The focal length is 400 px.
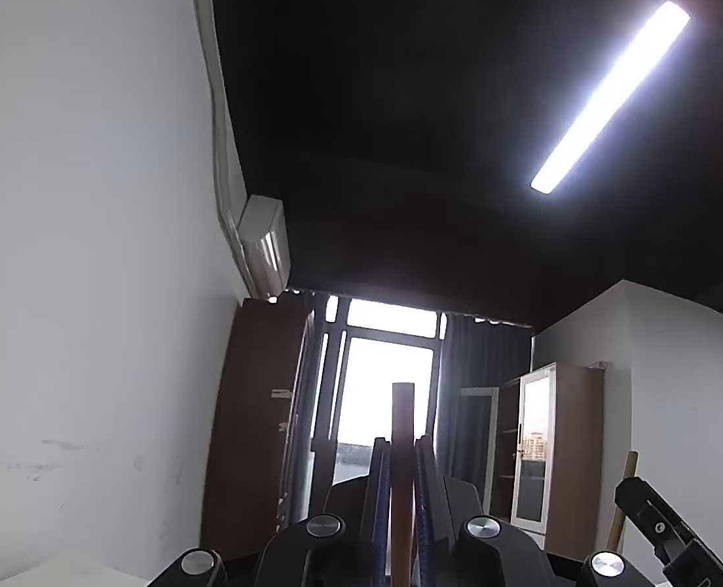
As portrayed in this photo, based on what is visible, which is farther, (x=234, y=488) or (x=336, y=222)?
(x=336, y=222)

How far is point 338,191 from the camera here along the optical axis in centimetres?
262.9

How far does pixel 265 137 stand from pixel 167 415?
1540mm

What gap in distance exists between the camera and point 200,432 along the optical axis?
1876mm

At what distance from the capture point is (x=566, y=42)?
128.9 cm

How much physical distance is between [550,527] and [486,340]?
176.3cm

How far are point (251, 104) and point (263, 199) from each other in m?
0.586

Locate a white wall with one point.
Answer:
[33, 248]

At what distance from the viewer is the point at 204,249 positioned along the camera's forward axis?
1.711 metres

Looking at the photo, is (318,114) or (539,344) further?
(539,344)

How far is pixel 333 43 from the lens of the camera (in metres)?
1.556

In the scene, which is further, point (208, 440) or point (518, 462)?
point (518, 462)

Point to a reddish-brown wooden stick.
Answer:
(401, 509)

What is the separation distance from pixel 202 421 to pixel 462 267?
220.8 centimetres

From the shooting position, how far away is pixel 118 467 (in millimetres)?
1039

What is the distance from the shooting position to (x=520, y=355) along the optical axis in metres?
3.274

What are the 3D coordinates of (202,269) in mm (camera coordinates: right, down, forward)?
(-718, -123, 1716)

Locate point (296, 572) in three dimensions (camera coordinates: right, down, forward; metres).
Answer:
(-0.014, 0.053, 0.064)

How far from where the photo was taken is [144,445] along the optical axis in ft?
4.083
